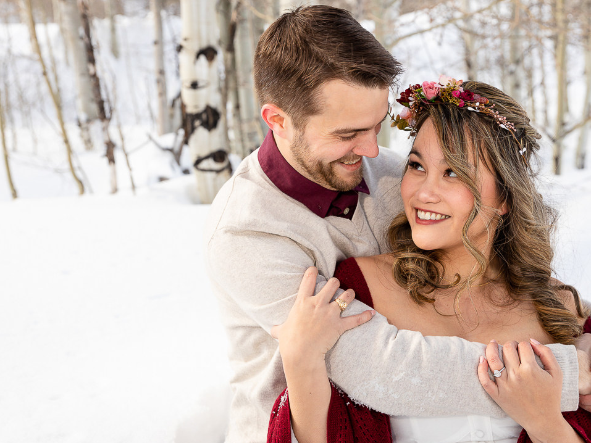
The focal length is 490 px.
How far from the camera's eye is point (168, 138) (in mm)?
7223

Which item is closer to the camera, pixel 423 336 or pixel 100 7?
pixel 423 336

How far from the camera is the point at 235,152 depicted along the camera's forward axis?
23.2ft

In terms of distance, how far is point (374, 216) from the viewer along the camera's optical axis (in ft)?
6.29

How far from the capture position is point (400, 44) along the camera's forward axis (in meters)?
11.6

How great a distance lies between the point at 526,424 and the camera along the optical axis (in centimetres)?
135

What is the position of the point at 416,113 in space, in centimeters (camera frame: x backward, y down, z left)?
(-177, -40, -44)

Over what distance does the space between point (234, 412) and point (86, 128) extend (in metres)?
9.16

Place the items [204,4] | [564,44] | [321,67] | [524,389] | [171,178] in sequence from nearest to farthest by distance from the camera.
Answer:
[524,389], [321,67], [204,4], [564,44], [171,178]

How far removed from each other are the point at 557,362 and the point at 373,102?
98cm

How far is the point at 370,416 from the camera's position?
4.69 feet

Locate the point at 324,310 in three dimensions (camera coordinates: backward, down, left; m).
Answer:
(-1.33, 0.24, -0.08)

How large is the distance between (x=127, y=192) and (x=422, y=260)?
3.32 m

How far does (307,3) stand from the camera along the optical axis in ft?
9.86

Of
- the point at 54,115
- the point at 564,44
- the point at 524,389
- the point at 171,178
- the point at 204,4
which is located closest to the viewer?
the point at 524,389

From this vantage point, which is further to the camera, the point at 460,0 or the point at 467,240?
the point at 460,0

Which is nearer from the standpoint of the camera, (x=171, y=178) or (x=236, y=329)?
(x=236, y=329)

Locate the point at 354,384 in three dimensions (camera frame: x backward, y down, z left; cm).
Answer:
(-134, 45, -16)

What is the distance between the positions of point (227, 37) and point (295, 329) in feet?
15.4

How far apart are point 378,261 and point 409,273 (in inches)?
4.6

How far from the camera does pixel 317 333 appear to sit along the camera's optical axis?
130 centimetres

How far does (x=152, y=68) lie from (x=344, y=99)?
613 inches

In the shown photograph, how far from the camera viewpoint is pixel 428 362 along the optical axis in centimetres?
133
